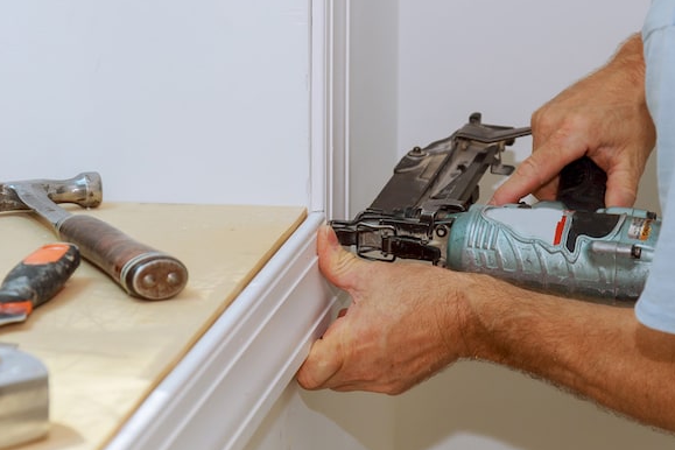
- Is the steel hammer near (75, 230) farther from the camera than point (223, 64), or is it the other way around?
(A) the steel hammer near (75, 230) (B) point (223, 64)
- B
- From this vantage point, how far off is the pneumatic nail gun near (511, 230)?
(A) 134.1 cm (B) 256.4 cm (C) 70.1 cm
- A
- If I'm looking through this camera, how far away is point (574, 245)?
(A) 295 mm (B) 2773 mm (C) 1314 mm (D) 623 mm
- C
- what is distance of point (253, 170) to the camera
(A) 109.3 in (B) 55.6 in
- B
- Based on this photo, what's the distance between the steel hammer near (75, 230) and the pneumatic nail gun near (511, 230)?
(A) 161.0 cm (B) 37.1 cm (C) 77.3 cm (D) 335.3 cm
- B
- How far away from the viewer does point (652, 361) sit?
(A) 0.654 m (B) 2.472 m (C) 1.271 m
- C
